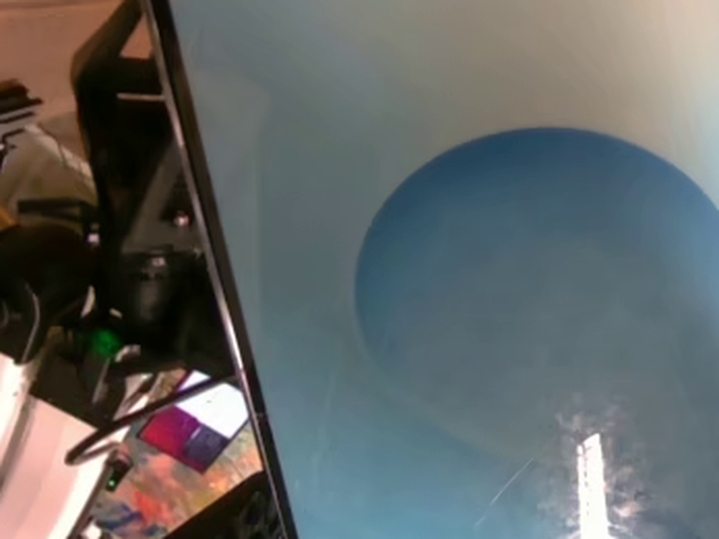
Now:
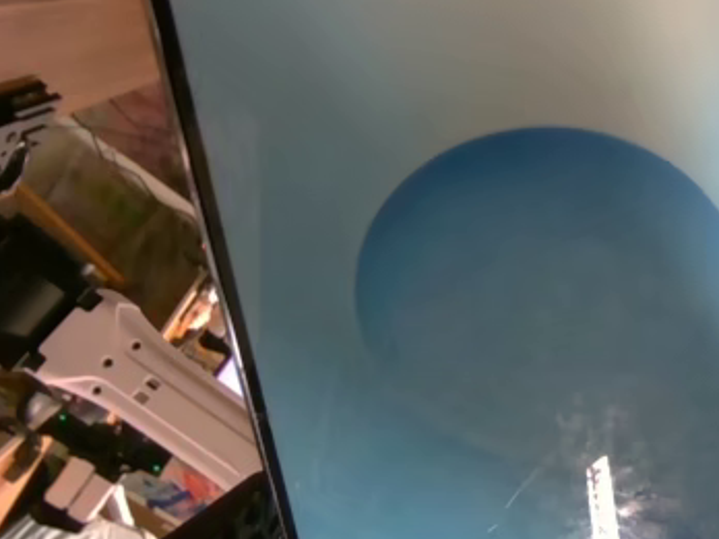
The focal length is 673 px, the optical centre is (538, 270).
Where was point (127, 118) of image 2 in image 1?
hidden
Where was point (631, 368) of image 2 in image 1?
moved
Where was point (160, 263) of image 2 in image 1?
hidden
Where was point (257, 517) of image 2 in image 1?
on the gripper
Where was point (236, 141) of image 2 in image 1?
moved
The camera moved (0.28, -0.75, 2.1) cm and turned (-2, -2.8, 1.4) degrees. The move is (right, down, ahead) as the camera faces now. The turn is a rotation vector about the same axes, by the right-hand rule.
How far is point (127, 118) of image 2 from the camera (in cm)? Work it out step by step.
Same point in image 1: hidden, so can't triangulate
Depth ~ 230.5 cm
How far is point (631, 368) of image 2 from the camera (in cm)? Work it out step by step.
Same point in image 1: it moved, so can't triangulate
Depth ~ 7.6 cm
